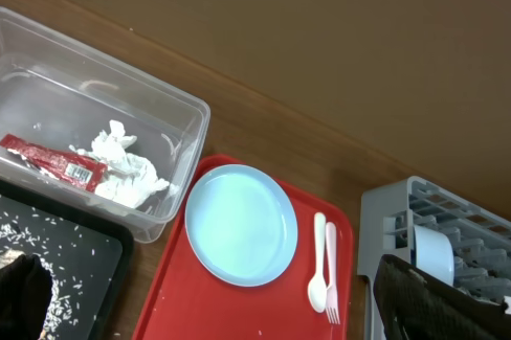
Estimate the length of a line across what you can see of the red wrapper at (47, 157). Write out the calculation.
Physical span ≈ 13.5 cm
Edge pixels: (3, 138), (99, 179)
Span in the image = √((99 − 3)² + (179 − 138)²) = 104 px
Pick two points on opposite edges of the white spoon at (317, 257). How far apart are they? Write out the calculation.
Physical span ≈ 15.5 cm
Edge pixels: (317, 212), (317, 312)
Span in the image = 312 − 212 = 100 px
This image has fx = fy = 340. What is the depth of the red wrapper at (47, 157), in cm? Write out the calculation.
Depth = focal length × physical span ÷ span in the image = 340 × 13.5 ÷ 104 = 44.1 cm
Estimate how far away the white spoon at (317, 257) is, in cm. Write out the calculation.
Depth = focal length × physical span ÷ span in the image = 340 × 15.5 ÷ 100 = 52.7 cm
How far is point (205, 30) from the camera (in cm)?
57.9
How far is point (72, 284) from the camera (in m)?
0.419
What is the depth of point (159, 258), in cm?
47.0
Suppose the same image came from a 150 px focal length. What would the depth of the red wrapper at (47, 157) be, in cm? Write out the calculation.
Depth = focal length × physical span ÷ span in the image = 150 × 13.5 ÷ 104 = 19.5 cm
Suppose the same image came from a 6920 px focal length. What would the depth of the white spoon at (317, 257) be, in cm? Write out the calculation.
Depth = focal length × physical span ÷ span in the image = 6920 × 15.5 ÷ 100 = 1072.6 cm
